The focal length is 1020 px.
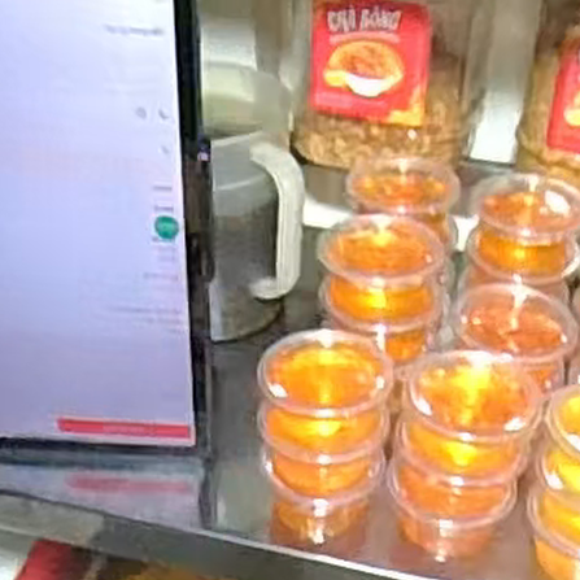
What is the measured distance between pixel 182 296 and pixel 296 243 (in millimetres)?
106

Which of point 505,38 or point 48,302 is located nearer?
point 48,302

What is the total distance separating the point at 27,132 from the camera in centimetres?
45.6

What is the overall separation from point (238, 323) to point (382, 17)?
198mm

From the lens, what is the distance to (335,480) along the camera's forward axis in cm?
48.3

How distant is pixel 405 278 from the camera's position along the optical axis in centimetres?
49.4

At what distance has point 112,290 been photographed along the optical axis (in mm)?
492

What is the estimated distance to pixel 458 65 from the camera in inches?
23.86

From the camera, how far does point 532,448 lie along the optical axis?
456mm

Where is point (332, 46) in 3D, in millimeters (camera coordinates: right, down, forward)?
(25, -140, 604)

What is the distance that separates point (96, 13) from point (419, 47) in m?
0.221

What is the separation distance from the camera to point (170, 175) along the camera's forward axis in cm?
45.4

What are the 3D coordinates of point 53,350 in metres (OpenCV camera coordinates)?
(-0.117, 0.031, 0.513)

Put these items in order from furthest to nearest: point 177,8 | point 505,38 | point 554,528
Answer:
point 505,38 > point 554,528 > point 177,8

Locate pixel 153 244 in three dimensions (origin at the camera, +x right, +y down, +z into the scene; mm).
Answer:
(-62, -20, 473)

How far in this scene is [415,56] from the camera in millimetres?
587

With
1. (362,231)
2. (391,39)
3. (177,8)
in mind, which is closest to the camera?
(177,8)

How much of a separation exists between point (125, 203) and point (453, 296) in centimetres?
20.3

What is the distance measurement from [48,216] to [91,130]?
0.049 meters

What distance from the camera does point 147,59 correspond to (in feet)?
1.410

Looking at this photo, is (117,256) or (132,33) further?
(117,256)

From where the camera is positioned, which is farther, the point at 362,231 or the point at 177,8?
the point at 362,231

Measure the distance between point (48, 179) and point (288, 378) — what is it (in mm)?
140
